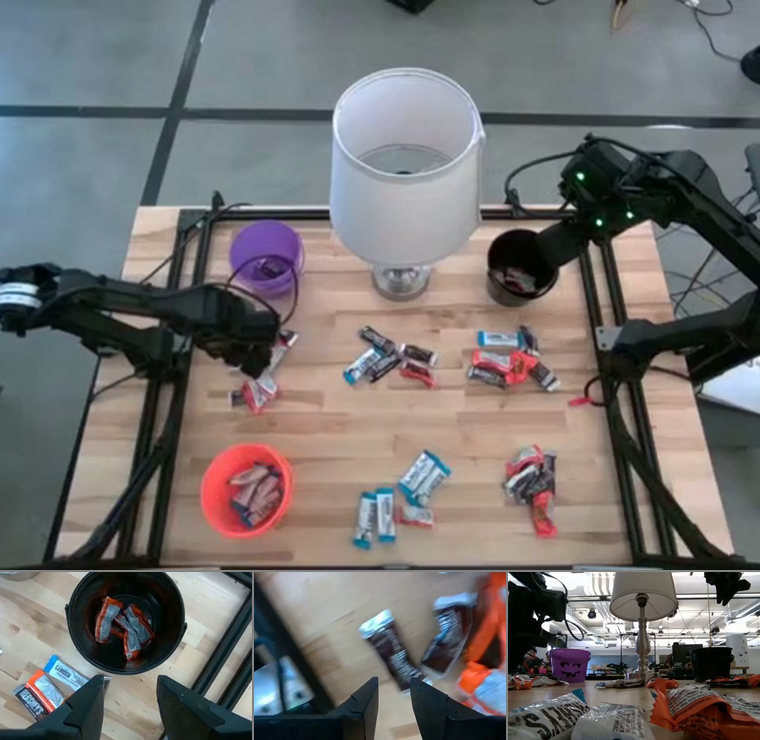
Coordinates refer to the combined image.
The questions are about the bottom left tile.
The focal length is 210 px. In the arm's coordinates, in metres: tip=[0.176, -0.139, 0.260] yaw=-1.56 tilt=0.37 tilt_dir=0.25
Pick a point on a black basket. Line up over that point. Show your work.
Black basket: pixel (127, 617)
Going straight down, the gripper lands at: (136, 664)
Error right in the picture ≈ -0.015 m
Error up in the picture ≈ 0.075 m
Picture right, in the arm's axes = (cos(yaw), sin(yaw)) = (cos(-1.56), sin(-1.56)) = (0.011, -1.000)
Picture up, in the arm's axes = (-sin(yaw), cos(yaw)) = (1.000, 0.011)
Move = error right * picture right + error up * picture up = -0.015 * (0.011, -1.000) + 0.075 * (1.000, 0.011) = (0.075, 0.016) m
New position = tip + move = (0.176, -0.139) + (0.075, 0.016) = (0.251, -0.123) m
Distance to move = sqrt(0.075^2 + 0.016^2) = 0.077 m
Already lined up (within 0.02 m)? 0.077 >= 0.02, so no
